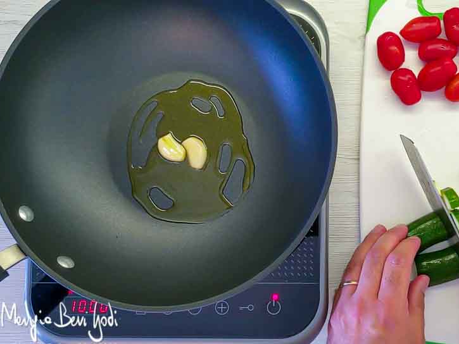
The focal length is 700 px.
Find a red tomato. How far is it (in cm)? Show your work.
Pixel: (437, 74)
Opposite edges: (419, 86), (454, 62)
Apparent size = sqrt((454 - 419)^2 + (86 - 62)^2) = 42 px
True size ≈ 4.3 cm
Depth = focal length * true size / apparent size = 700 * 4.3 / 42 = 71.7 cm
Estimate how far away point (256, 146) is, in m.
0.705
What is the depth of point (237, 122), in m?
0.711
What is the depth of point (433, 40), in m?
0.724
